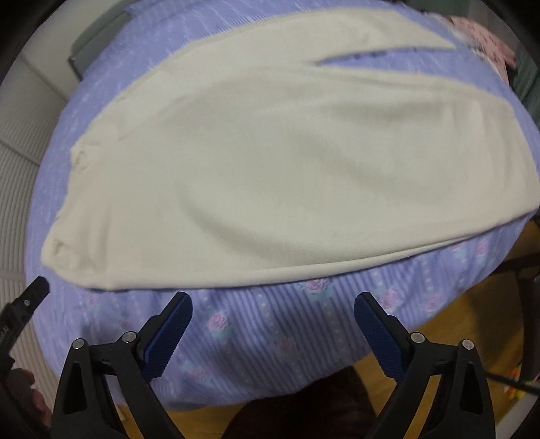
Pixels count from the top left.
distance from camera to the pants seen at 270,169?
Approximately 0.183 metres.
What's the camera depth reading for the point at 402,337?
Approximately 0.066 metres.
closer to camera: the point at 304,165 or the point at 391,326?
The point at 391,326 is in front.
Depth of the point at 210,231 from the viewer?
Somewhere near 0.184 metres.
What's the distance from my viewpoint to the point at 347,136?
It's roughly 0.177 metres from the lens.
In this image, is the point at 169,191 over 0.1 metres away from the camera?
yes
What distance separates the point at 242,184 from the camera?
I'd estimate 0.186 metres.
